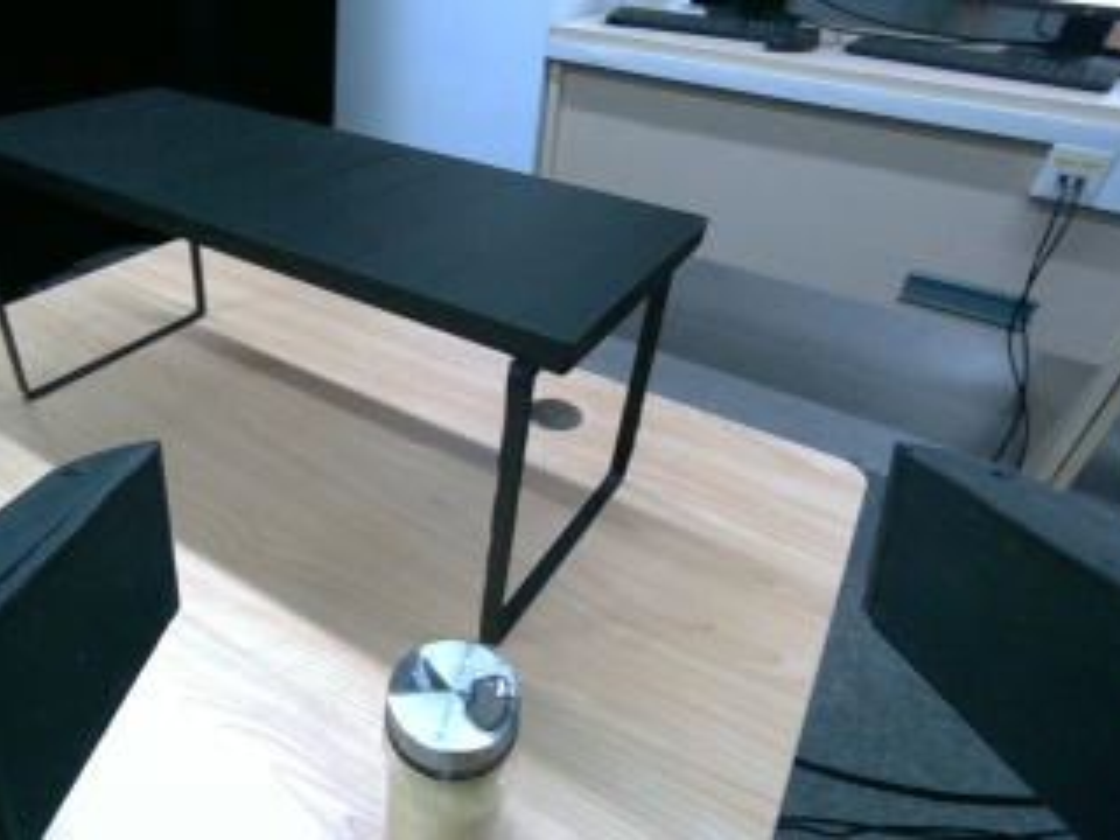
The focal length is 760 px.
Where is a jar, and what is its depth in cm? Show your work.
Position in the image: (453, 684)
Opposite edges: (386, 740), (512, 740)
Apparent size = 512 − 386 = 126 px
Physical size ≈ 5.6 cm
Depth = focal length × physical size / apparent size = 760 × 5.6 / 126 = 33.8 cm
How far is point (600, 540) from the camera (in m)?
0.568
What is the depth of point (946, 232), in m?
1.616
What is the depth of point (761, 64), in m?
1.655
